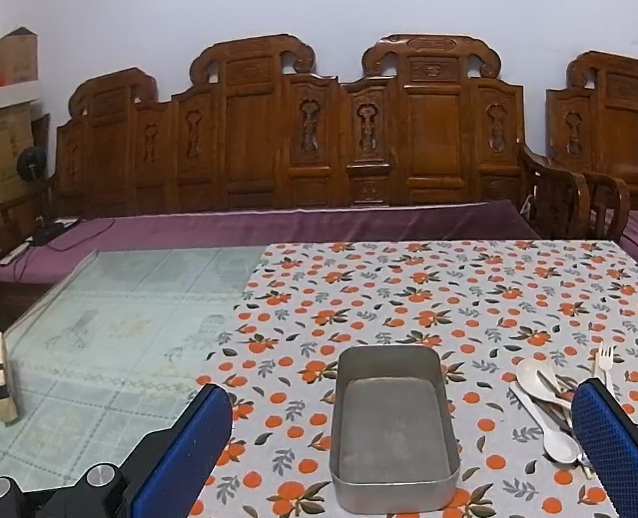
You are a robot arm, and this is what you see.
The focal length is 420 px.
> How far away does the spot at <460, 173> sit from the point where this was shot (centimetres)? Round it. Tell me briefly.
Measured from the camera, the spot at <460, 173> is 147 centimetres away.
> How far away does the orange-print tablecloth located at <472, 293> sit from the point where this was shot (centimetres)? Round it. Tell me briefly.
Measured from the camera, the orange-print tablecloth located at <472, 293> is 70 centimetres away.
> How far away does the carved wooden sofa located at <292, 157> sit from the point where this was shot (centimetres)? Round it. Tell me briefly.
Measured from the camera, the carved wooden sofa located at <292, 157> is 157 centimetres away.
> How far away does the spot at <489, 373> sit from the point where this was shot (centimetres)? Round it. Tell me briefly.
Measured from the camera, the spot at <489, 373> is 51 centimetres away.
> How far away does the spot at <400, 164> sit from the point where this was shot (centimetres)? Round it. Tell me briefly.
Measured from the camera, the spot at <400, 164> is 150 centimetres away.
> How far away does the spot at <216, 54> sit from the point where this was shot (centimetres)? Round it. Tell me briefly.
Measured from the camera, the spot at <216, 54> is 153 centimetres away.
